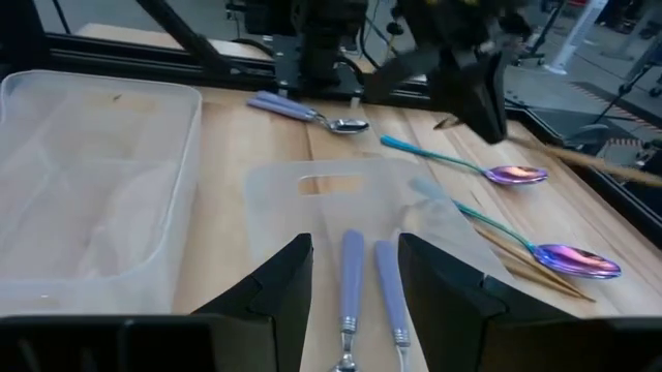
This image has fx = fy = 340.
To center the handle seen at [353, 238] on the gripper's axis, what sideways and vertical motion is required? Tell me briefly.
Move the gripper 1.0 centimeters right and 9.1 centimeters down.
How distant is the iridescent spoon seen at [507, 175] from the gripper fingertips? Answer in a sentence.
The iridescent spoon seen at [507, 175] is located 38.3 centimeters from the end effector's fingertips.
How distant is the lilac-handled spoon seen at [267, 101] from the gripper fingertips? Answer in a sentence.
The lilac-handled spoon seen at [267, 101] is located 39.1 centimeters from the end effector's fingertips.
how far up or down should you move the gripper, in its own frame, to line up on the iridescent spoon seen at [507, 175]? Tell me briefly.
Move 7.8 centimeters down.
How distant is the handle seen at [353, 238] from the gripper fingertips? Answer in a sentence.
The handle seen at [353, 238] is located 19.2 centimeters from the end effector's fingertips.
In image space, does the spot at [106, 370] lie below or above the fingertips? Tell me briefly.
In the photo, the spot at [106, 370] is below the fingertips.
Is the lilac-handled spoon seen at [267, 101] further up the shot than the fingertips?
Yes.
